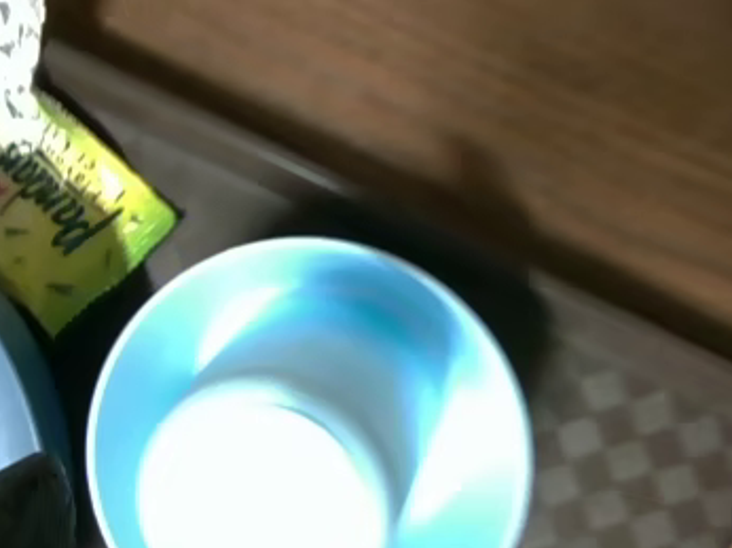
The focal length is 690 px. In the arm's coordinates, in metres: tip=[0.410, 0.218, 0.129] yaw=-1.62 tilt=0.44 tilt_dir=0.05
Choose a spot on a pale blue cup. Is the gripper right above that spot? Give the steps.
Pale blue cup: at (312, 430)
Spot straight below the gripper: (401, 406)
Error right in the picture ≈ -0.018 m
Error up in the picture ≈ -0.001 m
Picture right, in the arm's axes = (cos(yaw), sin(yaw)) = (cos(-1.62), sin(-1.62)) = (-0.049, -0.999)
Picture up, in the arm's axes = (-sin(yaw), cos(yaw)) = (0.999, -0.049)
Move = error right · picture right + error up · picture up = -0.018 · (-0.049, -0.999) + (-0.001) · (0.999, -0.049) = (0.000, 0.018) m
New position = tip + move = (0.410, 0.218) + (0.000, 0.018) = (0.410, 0.236) m
Length of the move = √(0.000² + 0.018²) = 0.018 m
Lined up (within 0.02 m)? 0.018 < 0.02, so yes
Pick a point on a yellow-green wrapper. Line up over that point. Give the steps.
Yellow-green wrapper: at (58, 212)
Spot straight below the gripper: (401, 406)
Error right in the picture ≈ -0.115 m
Error up in the picture ≈ 0.050 m
Picture right, in the arm's axes = (cos(yaw), sin(yaw)) = (cos(-1.62), sin(-1.62)) = (-0.049, -0.999)
Picture up, in the arm's axes = (-sin(yaw), cos(yaw)) = (0.999, -0.049)
Move = error right · picture right + error up · picture up = -0.115 · (-0.049, -0.999) + 0.050 · (0.999, -0.049) = (0.056, 0.112) m
New position = tip + move = (0.410, 0.218) + (0.056, 0.112) = (0.466, 0.330) m
Length of the move = √(0.056² + 0.112²) = 0.125 m
Lined up to begin with (within 0.02 m)? 0.125 ≥ 0.02, so no
